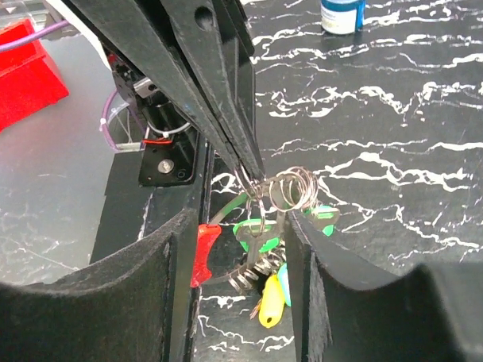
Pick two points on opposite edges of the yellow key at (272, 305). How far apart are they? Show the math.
True span ≈ 4.3 cm
Edges: (268, 328), (277, 280)
Span in the image = sqrt((277 - 268)^2 + (328 - 280)^2) = 49 px
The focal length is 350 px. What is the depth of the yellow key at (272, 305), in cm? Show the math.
Distance = focal length * true span / span in the image = 350 * 4.3 / 49 = 30.7 cm
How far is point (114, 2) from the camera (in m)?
0.14
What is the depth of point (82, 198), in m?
0.42
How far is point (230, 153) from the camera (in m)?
0.17
